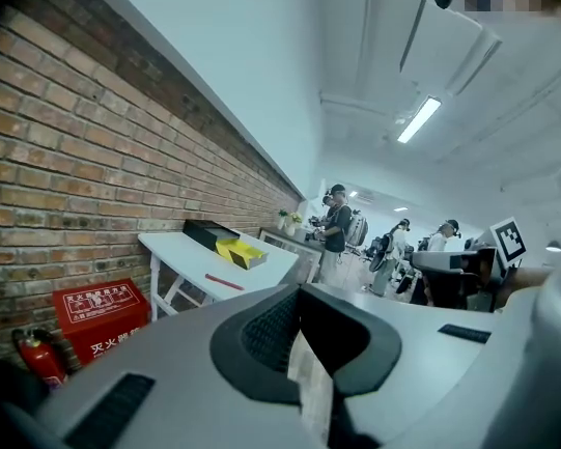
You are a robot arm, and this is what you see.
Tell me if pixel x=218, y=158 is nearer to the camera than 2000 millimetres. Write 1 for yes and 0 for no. 1
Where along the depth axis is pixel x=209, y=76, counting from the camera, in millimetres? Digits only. 446
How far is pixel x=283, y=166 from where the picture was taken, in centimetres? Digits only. 154.4
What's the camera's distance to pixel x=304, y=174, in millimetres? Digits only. 2510
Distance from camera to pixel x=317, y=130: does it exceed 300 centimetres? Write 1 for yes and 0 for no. 0
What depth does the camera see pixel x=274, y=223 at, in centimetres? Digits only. 236.6
